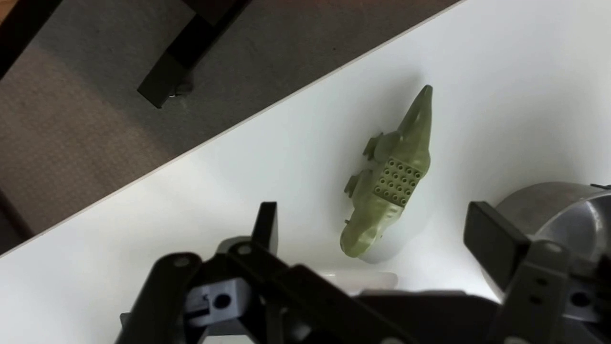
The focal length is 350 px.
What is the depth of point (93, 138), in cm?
105.9
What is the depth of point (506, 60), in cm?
31.8
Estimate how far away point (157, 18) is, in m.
0.979
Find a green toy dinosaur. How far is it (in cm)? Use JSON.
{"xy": [380, 188], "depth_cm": 29.0}
